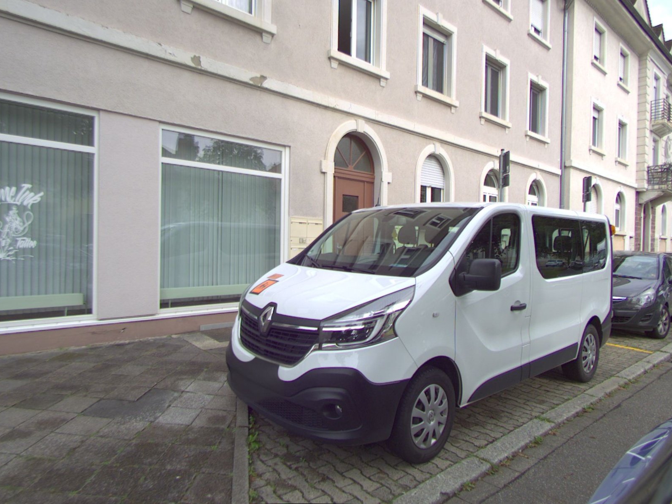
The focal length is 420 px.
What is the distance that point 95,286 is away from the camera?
205 inches

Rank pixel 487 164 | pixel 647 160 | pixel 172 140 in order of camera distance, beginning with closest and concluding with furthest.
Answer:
pixel 172 140 → pixel 487 164 → pixel 647 160

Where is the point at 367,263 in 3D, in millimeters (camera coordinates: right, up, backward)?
(244, -88, -3301)

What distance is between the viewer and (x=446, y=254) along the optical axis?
3.19m

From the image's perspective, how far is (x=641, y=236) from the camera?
20.6m

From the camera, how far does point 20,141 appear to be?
4.86 meters

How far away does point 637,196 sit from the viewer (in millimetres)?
20242

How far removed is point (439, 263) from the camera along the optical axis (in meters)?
3.13

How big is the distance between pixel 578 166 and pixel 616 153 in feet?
13.8

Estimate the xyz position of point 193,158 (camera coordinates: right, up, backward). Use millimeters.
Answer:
(-2252, 1426, -6405)

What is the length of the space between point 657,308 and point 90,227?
9073 millimetres

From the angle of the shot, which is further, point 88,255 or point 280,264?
point 88,255

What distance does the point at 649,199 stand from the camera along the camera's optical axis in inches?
808

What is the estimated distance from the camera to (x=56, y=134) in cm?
513

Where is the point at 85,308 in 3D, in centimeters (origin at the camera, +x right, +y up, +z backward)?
(-349, -76, -559)

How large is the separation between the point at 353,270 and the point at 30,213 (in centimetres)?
416

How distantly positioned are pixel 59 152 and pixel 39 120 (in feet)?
1.39

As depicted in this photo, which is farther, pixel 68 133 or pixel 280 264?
pixel 68 133

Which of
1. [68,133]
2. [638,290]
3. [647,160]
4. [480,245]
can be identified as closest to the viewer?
[480,245]

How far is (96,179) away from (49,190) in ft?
1.91

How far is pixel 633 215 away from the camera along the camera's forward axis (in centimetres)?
1984

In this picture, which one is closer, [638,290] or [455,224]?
[455,224]

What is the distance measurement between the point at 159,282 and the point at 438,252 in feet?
13.7
